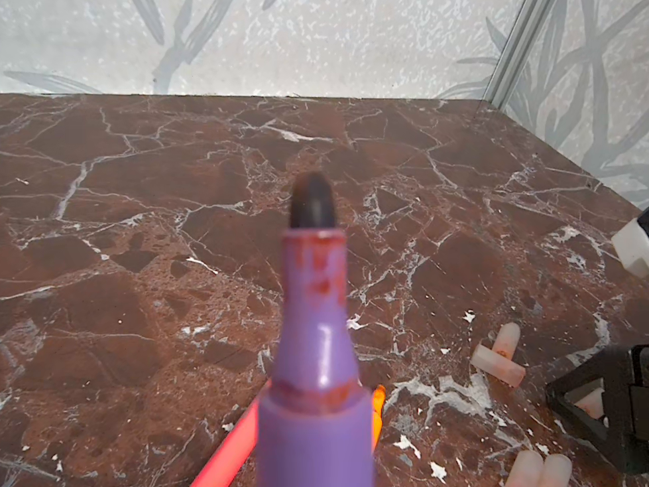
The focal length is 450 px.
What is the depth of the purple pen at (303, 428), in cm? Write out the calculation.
True size ≈ 1.4 cm
Edges: (259, 429), (370, 428)
Size in the image = √((370 − 259)² + (429 − 428)²) = 111 px
Distance = focal length × true size ÷ size in the image = 450 × 1.4 ÷ 111 = 5.7 cm
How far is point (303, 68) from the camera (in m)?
0.640
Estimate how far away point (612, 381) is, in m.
0.259
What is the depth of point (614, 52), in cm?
67.3
